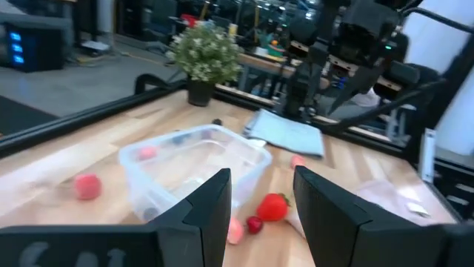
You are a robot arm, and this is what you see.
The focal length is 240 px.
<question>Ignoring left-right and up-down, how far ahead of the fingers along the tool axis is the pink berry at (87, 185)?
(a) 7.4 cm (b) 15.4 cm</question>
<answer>b</answer>
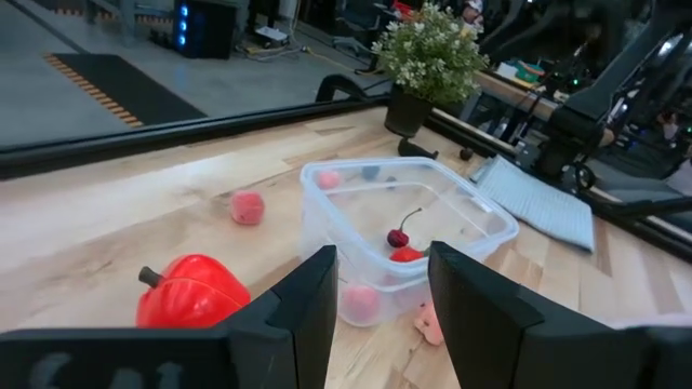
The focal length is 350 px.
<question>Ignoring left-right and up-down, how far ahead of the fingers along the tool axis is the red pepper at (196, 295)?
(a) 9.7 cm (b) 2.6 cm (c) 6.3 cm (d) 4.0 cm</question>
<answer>c</answer>
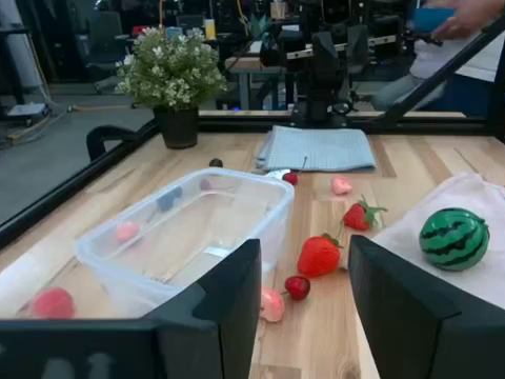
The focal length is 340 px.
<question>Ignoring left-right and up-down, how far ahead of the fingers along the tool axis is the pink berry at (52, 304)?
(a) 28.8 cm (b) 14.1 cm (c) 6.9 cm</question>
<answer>b</answer>
